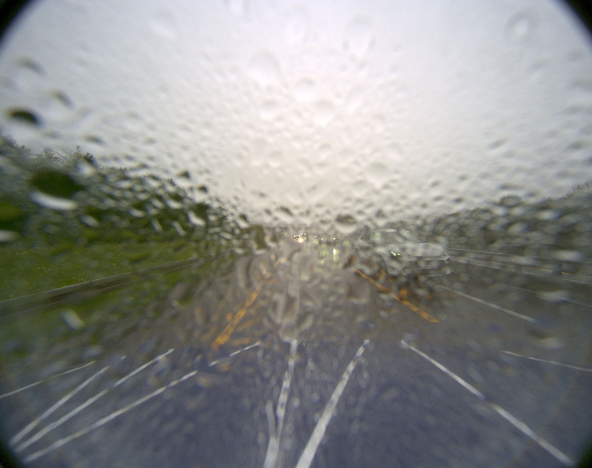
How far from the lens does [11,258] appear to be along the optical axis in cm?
1118

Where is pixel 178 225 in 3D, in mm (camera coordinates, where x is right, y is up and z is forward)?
(-21241, 1987, 37378)

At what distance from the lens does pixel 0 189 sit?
823 inches

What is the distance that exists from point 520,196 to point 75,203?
7104 centimetres

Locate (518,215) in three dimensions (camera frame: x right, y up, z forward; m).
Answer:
(38.32, 3.59, 36.02)

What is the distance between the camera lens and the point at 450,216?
53383mm

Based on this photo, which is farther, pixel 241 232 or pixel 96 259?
pixel 241 232

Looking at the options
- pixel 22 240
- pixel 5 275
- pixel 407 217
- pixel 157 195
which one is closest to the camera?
pixel 407 217

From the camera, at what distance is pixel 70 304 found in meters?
3.44

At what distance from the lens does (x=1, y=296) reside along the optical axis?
6040mm

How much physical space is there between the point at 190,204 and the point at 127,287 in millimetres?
42302

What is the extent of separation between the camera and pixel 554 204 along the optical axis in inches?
1266

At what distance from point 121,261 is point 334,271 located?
1246cm

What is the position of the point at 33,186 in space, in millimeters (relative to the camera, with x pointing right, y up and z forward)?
(-30917, 5859, 24333)

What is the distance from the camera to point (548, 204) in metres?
33.0

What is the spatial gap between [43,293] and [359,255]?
11.0 metres

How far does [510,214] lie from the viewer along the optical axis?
122 ft

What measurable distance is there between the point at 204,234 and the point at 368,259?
43173 millimetres

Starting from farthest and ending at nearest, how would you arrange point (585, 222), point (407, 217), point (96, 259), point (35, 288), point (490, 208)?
point (490, 208) > point (585, 222) > point (96, 259) > point (35, 288) > point (407, 217)

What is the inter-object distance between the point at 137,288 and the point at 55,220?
2899 cm

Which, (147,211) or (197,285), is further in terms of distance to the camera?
(147,211)

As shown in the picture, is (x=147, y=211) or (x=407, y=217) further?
(x=147, y=211)

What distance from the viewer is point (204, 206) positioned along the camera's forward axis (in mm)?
44556
